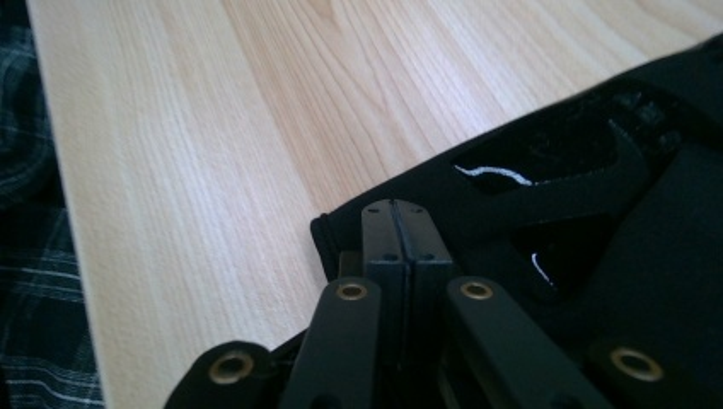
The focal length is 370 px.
camera range to the surface at 696,283 ... 9.6 centimeters.
farther item, the surface at 372,40 vs the black glove located at 553,171 ... The surface at 372,40.
the surface at 403,326 range from camera ... 7.6 centimeters.
the surface at 677,62 depth ... 13.2 centimeters.
the surface at 696,157 z-depth ... 11.5 centimeters.
distance from camera to the surface at 150,53 ... 15.5 centimeters.
depth of the surface at 613,258 ... 10.0 centimeters.
